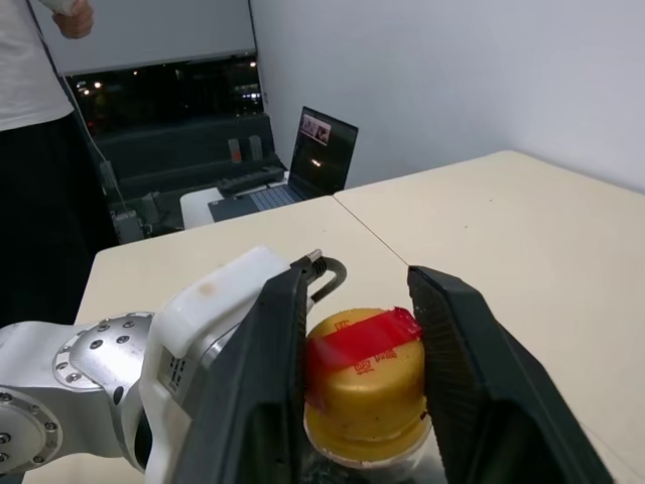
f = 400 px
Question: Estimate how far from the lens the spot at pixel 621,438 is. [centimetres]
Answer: 28.8 centimetres

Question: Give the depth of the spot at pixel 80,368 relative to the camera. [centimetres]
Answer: 18.9 centimetres

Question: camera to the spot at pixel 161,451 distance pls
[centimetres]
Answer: 13.5 centimetres

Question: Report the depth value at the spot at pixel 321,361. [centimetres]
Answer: 8.4 centimetres

